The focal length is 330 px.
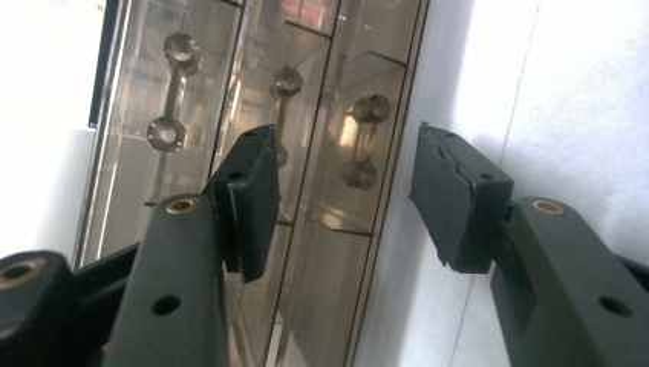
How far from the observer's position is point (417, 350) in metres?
0.11

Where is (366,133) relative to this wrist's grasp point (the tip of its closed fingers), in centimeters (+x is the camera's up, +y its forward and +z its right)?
(1.4, 1.9, 1.1)

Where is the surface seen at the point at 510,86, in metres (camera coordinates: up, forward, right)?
(0.027, 0.092, 0.052)

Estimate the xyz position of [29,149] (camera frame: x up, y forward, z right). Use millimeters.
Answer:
(112, 1060, -948)

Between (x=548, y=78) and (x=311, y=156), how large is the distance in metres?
0.07

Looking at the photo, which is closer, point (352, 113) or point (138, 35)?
point (138, 35)

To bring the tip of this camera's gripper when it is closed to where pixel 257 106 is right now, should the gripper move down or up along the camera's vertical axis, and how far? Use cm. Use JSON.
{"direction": "up", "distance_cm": 2.2}

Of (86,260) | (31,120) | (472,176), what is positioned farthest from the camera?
(31,120)

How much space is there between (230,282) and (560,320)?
0.09 meters

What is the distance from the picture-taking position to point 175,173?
10.6cm

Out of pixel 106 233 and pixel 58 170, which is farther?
pixel 58 170

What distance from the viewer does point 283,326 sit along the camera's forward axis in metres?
0.13

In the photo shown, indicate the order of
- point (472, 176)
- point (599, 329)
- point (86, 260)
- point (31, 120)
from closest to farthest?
point (599, 329)
point (472, 176)
point (86, 260)
point (31, 120)

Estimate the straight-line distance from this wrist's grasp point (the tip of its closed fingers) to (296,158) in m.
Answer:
0.02

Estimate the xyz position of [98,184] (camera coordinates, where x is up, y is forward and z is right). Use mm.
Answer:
(0, 98, -67)

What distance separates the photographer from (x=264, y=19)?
0.11m

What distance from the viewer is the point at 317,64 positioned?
0.389 ft

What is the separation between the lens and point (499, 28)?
9.8 centimetres

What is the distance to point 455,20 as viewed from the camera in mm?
116

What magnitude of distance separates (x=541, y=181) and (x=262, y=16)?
0.319 ft

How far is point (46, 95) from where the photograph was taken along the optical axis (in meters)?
1.08

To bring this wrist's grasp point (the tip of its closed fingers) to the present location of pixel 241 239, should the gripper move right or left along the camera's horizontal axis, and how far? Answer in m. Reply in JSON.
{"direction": "left", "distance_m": 0.024}

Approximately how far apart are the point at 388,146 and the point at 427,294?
57mm

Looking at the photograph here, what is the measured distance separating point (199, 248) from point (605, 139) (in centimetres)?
8.3

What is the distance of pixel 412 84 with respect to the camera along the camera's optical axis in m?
0.13

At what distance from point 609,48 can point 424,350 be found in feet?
0.31

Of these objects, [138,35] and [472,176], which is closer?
[472,176]
